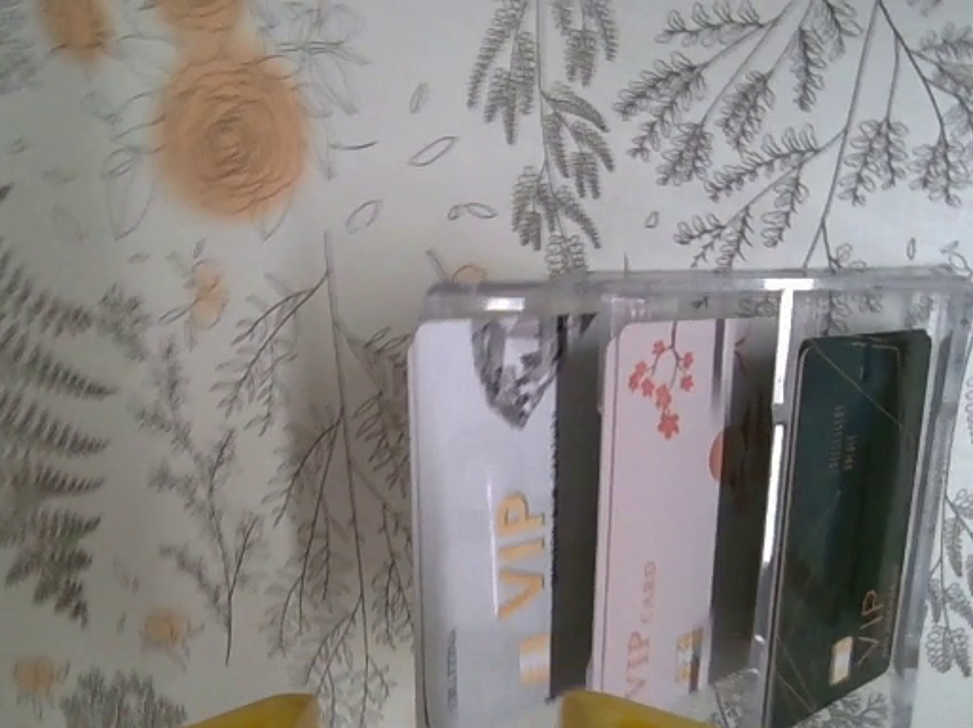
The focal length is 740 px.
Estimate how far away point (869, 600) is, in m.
0.174
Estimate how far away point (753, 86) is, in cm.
17.4
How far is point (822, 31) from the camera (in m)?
0.168
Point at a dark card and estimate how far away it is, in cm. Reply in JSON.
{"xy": [860, 402], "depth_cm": 15.4}
